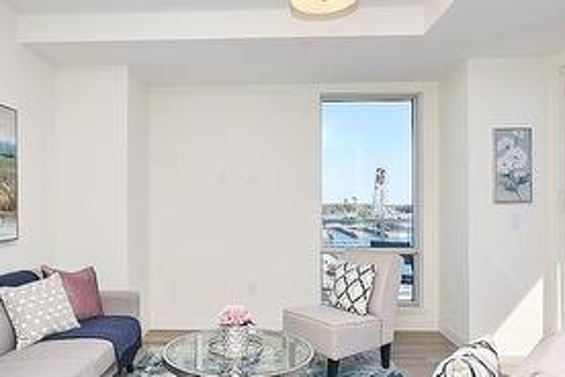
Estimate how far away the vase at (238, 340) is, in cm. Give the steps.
Opposite edges: (237, 325), (237, 359)
Physical size ≈ 19.1 cm
Apparent size = 359 − 325 = 34 px
Focal length ≈ 460 px
Distance from the camera = focal length × physical size ÷ apparent size = 460 × 19.1 ÷ 34 = 258.4 cm
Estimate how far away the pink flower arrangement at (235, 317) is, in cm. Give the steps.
Opposite edges: (216, 317), (251, 315)
Physical size ≈ 19.3 cm
Apparent size = √((251 − 216)² + (317 − 315)²) = 35 px
Distance from the camera = focal length × physical size ÷ apparent size = 460 × 19.3 ÷ 35 = 253.7 cm
